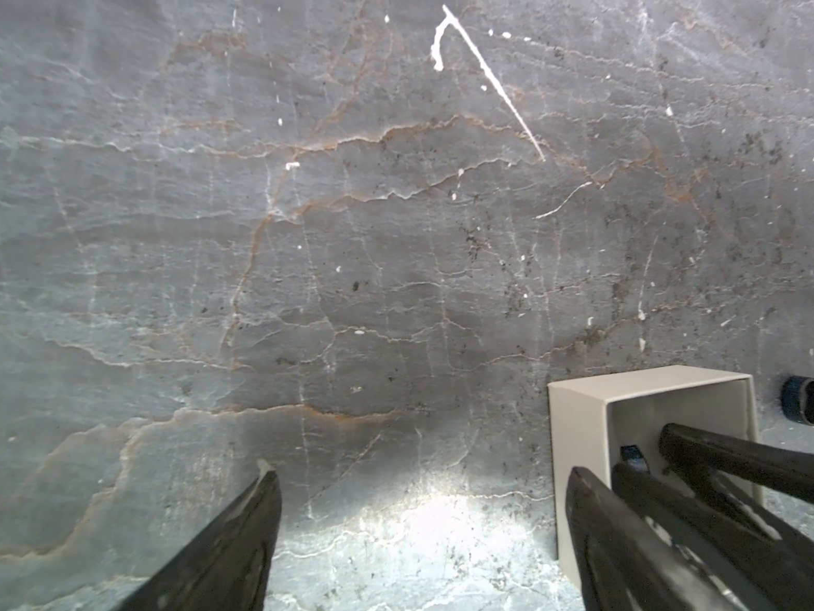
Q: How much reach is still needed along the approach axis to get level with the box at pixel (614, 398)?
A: 0.032 m.
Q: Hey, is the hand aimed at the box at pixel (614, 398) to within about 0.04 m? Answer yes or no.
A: No.
